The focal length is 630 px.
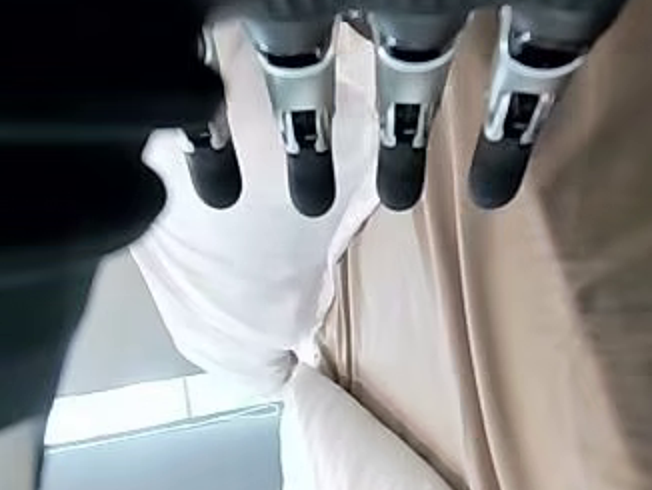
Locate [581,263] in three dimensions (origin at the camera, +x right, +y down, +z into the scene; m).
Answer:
(0.157, 0.012, 0.398)

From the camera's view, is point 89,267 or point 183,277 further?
point 183,277

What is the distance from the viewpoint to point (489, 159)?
0.518ft

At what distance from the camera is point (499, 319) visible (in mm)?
450

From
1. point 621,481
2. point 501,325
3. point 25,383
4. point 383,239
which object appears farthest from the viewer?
point 383,239

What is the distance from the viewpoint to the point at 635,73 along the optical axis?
1.397 feet

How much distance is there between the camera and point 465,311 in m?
0.481

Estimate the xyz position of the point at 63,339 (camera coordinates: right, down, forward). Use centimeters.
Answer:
(-2.7, 1.0, 6.3)

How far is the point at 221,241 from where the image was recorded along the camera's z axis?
2.359 feet

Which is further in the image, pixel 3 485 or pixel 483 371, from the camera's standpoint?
pixel 483 371

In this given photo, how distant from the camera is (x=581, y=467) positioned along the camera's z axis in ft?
1.273

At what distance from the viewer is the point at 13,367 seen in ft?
0.194

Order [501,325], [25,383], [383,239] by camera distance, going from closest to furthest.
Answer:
[25,383], [501,325], [383,239]

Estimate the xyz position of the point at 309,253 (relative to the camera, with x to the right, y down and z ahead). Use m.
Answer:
(-0.020, 0.010, 0.734)

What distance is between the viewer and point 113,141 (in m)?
0.062

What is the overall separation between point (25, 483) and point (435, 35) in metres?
0.105

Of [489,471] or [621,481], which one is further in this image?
[489,471]

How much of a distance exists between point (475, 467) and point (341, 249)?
356 mm

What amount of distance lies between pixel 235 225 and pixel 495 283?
0.330 m

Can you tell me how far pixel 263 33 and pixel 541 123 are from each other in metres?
0.064

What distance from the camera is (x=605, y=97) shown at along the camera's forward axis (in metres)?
0.424

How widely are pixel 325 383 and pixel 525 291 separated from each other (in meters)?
0.592

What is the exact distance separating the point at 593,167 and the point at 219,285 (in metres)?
0.513
